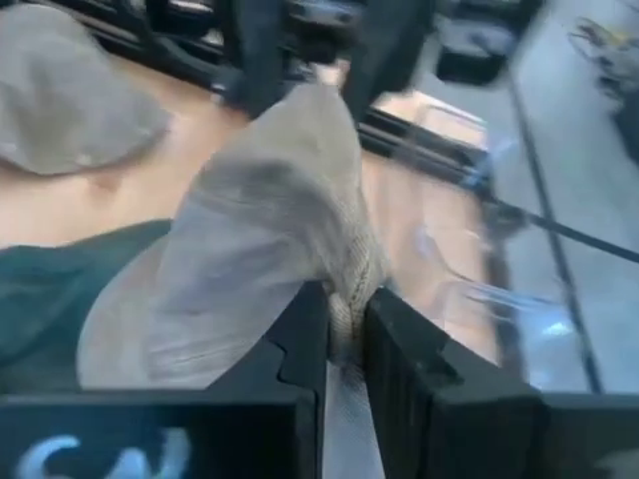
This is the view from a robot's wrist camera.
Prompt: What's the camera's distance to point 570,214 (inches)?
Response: ~91.2 inches

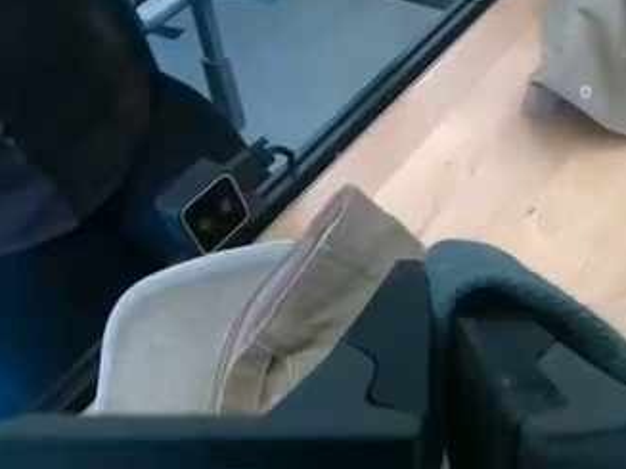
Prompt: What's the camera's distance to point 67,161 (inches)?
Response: ~27.3 inches

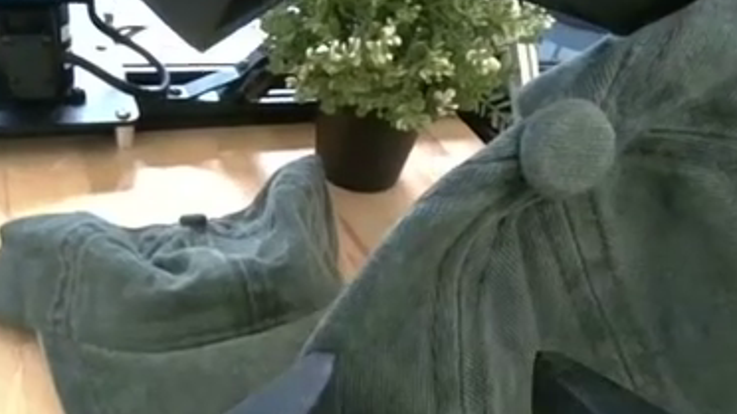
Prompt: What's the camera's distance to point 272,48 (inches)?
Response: ~15.2 inches

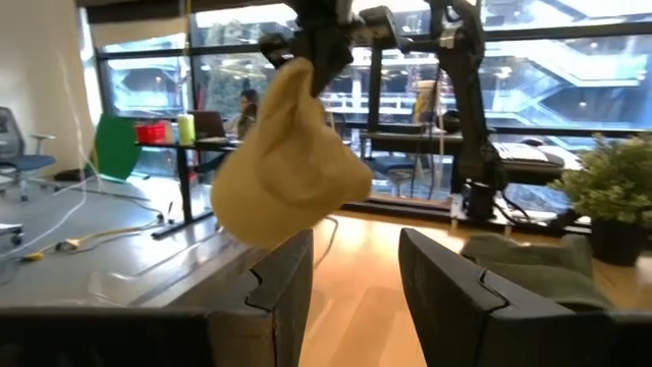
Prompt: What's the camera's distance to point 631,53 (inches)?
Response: ~108.4 inches

